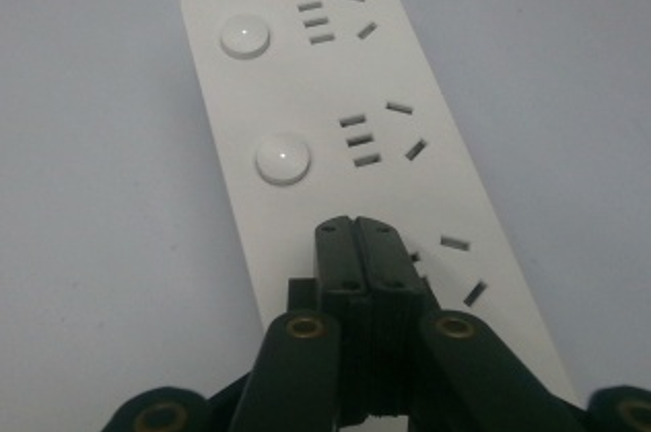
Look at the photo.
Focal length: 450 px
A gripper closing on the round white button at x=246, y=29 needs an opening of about 14 mm.
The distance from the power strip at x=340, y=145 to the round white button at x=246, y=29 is 46 mm.
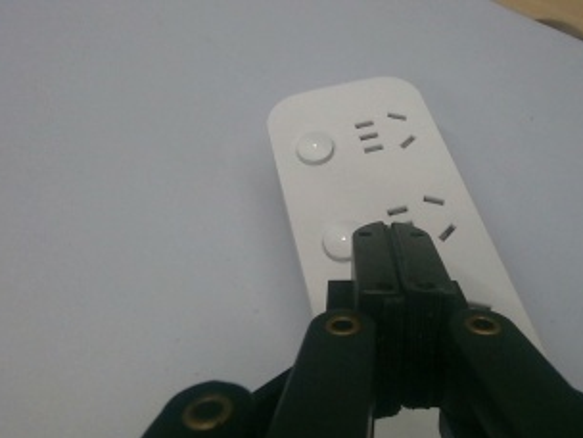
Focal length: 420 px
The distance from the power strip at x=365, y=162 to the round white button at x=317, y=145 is 20 mm.
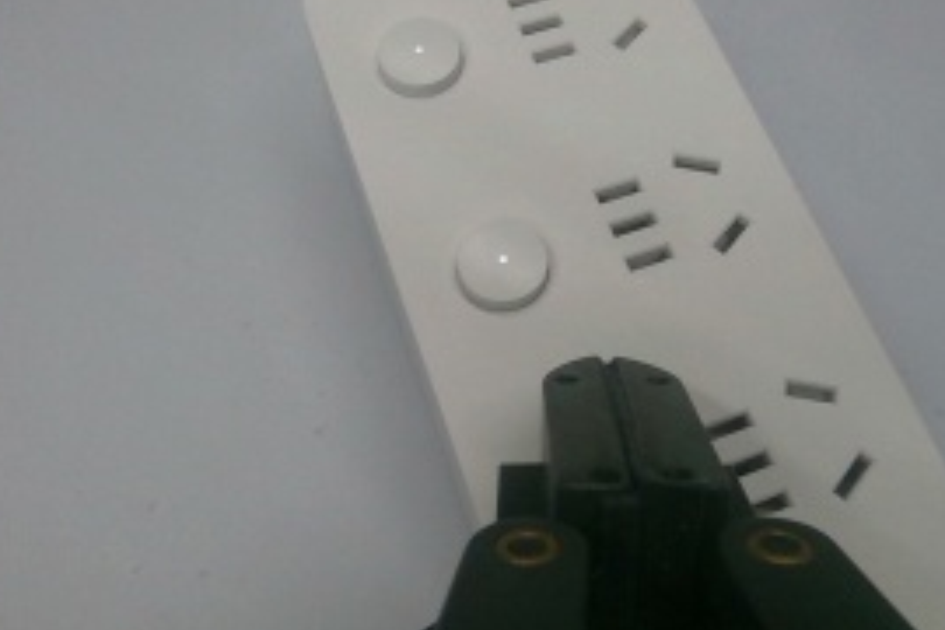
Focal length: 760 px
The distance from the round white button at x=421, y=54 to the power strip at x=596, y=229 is 43 mm.
